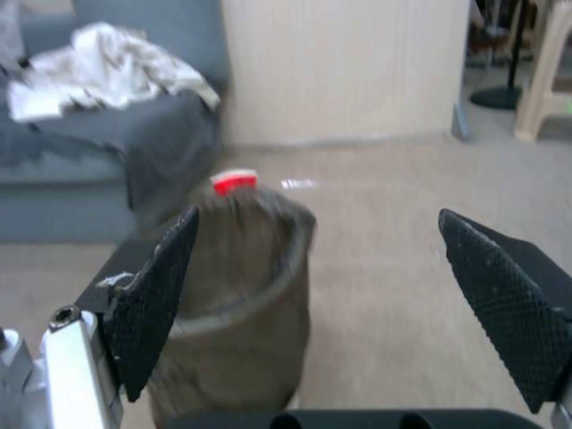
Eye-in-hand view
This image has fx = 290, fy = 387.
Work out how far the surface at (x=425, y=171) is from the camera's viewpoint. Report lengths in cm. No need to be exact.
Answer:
111
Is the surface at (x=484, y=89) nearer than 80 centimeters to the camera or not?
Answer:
No.
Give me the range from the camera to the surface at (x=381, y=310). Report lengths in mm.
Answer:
621
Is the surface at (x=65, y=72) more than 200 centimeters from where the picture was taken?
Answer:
No.
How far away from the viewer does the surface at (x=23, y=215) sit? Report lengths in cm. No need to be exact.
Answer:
94
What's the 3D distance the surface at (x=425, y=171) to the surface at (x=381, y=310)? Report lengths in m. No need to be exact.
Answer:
0.65
